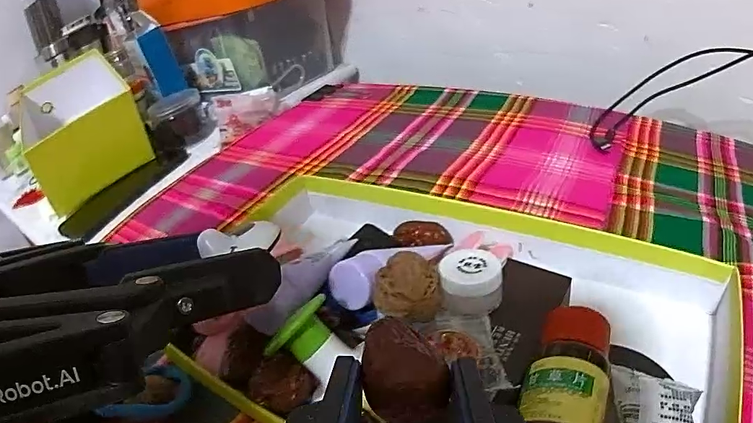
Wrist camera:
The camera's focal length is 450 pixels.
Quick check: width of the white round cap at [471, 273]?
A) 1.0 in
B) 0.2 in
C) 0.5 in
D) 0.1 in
A)

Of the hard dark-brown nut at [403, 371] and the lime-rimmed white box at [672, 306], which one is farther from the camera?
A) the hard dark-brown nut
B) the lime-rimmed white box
B)

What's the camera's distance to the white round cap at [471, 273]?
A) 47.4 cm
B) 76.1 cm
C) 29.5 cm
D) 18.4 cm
D)

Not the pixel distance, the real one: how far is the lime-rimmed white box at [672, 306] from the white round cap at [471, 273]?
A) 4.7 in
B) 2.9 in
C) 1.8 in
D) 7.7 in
A)

